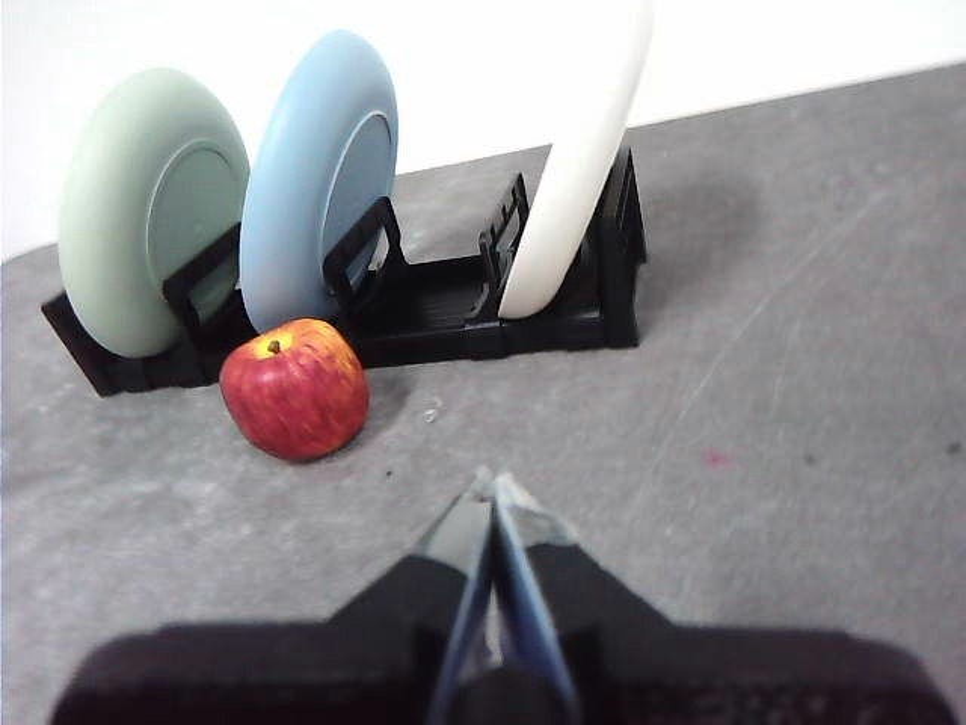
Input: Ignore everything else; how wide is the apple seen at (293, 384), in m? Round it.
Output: 0.07 m, roughly.
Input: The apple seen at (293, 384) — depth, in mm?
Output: 339 mm from the camera.
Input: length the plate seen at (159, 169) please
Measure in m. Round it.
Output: 0.17 m end to end.
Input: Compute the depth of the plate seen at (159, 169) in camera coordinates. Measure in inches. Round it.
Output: About 16 in.
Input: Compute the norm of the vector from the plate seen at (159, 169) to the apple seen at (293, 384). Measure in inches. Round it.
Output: Around 7 in, point to point.
